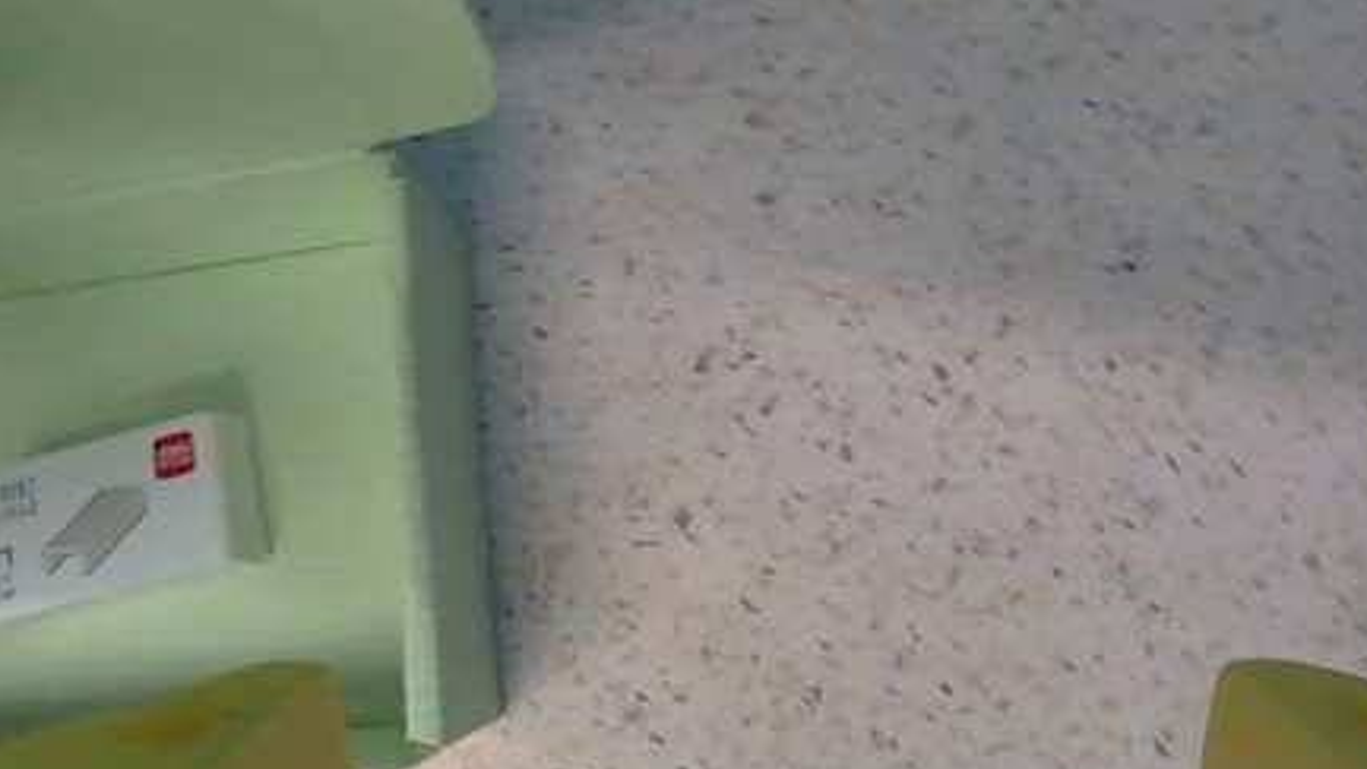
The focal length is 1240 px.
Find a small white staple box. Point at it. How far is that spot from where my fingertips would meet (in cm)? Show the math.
Where the fingertips would meet: at (773, 722), depth ≈ 9.3 cm
Small white staple box: at (140, 504), depth ≈ 24.0 cm
Forward = object depth - fingertip depth = 24.0 - 9.3 = 14.7 cm
Right of the fingertips ≈ -12.1 cm
Down from the fingertips ≈ 1.3 cm
Distance = √(forward² + right² + down²) = √(14.7² + (-12.1)² + 1.3²) = 19.1 cm
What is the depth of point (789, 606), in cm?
24.1
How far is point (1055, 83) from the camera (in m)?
0.26
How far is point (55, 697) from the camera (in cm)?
25.1
